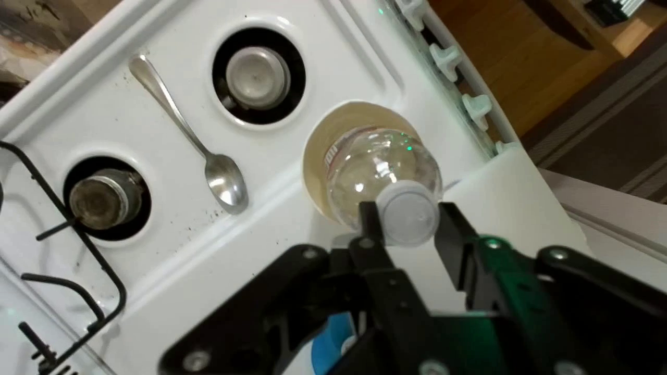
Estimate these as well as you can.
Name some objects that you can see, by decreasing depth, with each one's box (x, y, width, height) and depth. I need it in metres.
white gas stove: [0, 0, 588, 375]; 0.451 m
metal spoon: [129, 55, 120, 160]; 0.419 m

